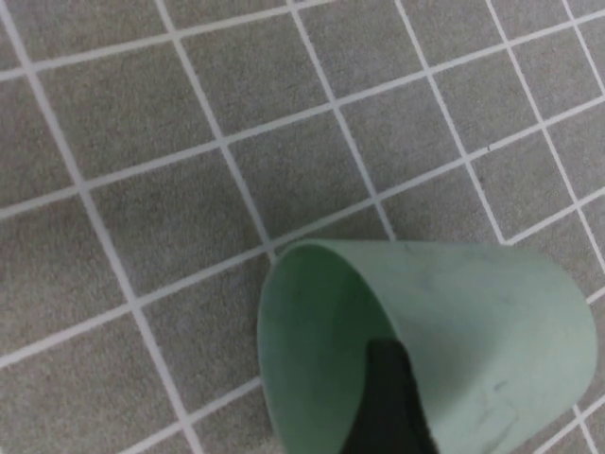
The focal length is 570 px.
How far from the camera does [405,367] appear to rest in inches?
3.82

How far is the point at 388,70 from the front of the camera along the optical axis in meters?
0.28

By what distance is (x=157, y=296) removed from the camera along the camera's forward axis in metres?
0.21

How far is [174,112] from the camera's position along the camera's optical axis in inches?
9.19

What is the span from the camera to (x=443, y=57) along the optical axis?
29.7 centimetres

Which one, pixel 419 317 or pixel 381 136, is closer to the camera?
pixel 419 317

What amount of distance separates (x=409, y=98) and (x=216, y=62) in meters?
0.10

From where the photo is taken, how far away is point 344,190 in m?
0.26

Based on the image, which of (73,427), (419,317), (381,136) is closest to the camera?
(419,317)

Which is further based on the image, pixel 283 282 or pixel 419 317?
pixel 283 282

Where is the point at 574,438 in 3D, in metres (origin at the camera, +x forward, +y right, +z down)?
(0.273, 0.131, 0.097)

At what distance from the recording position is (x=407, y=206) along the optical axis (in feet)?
0.88

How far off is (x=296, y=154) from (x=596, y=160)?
183 mm

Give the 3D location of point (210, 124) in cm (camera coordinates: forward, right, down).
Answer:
(23.8, -3.7, -4.6)

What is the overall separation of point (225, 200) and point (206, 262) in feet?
0.09

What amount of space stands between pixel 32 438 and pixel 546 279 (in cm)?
17.1

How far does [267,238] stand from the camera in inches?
9.30

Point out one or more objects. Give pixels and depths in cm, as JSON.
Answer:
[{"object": "cup", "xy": [473, 312], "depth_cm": 14.9}]
